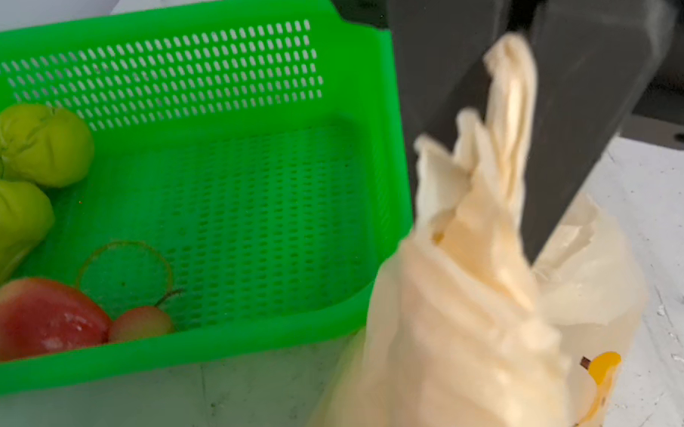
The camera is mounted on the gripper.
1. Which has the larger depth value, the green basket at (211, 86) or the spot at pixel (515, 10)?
the green basket at (211, 86)
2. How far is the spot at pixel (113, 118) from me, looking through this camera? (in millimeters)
479 mm
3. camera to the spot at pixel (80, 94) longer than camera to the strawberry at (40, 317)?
yep
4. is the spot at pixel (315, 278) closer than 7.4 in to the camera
nope
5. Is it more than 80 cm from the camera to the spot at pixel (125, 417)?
nope
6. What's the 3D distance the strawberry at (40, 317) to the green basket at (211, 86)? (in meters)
0.203 m
